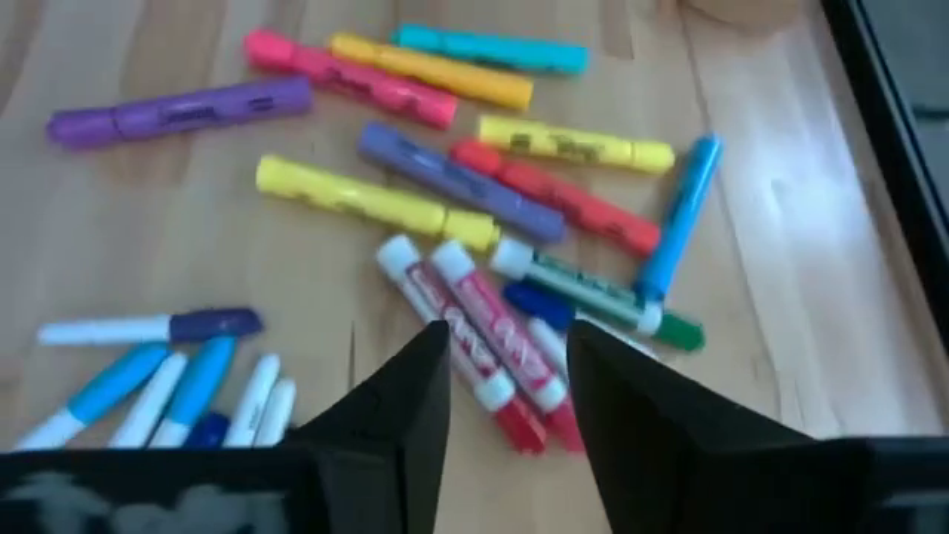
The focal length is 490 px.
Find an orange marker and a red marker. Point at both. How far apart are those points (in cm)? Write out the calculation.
Orange marker: pixel (476, 82), depth ≈ 28.0 cm
Red marker: pixel (601, 217), depth ≈ 26.4 cm
Offset across the image ≈ 10.4 cm
Depth offset = 28.0 − 26.4 = 1.6 cm
Distance = √(offset across the image² + depth offset²) = √(10.4² + 1.6²) = 10.5 cm
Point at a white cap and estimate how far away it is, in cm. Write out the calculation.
Pixel: (512, 258)
Edge pixels: (495, 249), (529, 266)
Span in pixels = √((529 − 495)² + (266 − 249)²) = 38 px
Actual span ≈ 1.9 cm
Depth = focal length × actual span / span in pixels = 490 × 1.9 / 38 = 24.5 cm
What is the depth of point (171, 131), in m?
0.240
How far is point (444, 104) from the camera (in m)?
0.269
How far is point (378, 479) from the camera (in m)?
0.049
